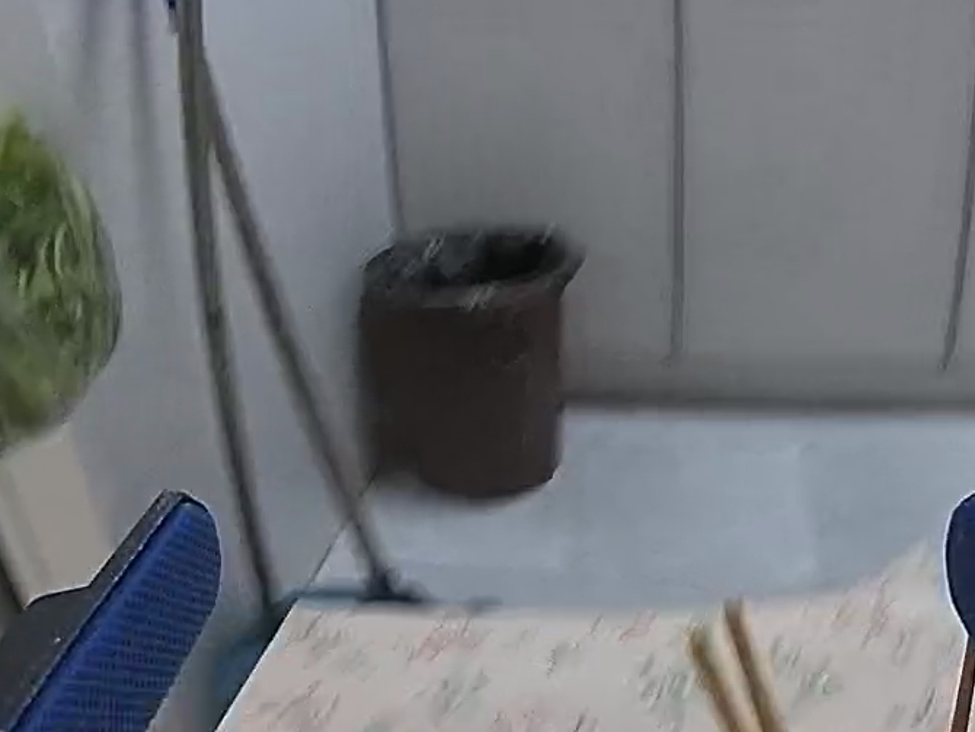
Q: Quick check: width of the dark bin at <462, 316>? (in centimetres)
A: 25.7cm.
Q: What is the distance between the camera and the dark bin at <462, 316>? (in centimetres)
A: 102.0cm.
